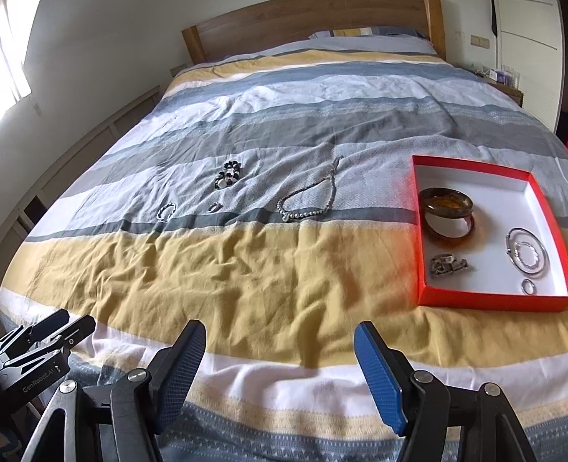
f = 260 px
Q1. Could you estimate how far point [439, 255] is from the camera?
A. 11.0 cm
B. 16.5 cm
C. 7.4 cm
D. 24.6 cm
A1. D

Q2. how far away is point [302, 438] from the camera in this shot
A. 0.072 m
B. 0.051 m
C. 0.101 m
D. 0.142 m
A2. D

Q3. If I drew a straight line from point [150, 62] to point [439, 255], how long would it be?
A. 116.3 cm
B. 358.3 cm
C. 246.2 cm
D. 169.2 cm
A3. C

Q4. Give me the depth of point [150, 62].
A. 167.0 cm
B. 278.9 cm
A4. A

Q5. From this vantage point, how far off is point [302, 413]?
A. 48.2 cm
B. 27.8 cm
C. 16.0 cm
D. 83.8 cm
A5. C

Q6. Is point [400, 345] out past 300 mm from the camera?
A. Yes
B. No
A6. B

